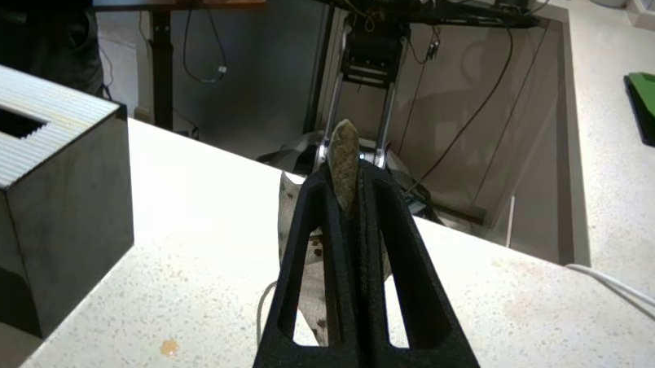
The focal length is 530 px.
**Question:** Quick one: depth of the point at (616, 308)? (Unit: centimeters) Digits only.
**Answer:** 53.7

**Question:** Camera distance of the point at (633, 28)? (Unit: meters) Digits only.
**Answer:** 1.382

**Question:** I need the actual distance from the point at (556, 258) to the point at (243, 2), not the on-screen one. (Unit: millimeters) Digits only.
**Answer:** 906

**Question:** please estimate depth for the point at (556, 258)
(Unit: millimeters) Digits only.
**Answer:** 761

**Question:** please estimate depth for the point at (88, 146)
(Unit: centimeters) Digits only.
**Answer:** 39.2

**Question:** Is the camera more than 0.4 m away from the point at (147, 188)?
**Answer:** yep

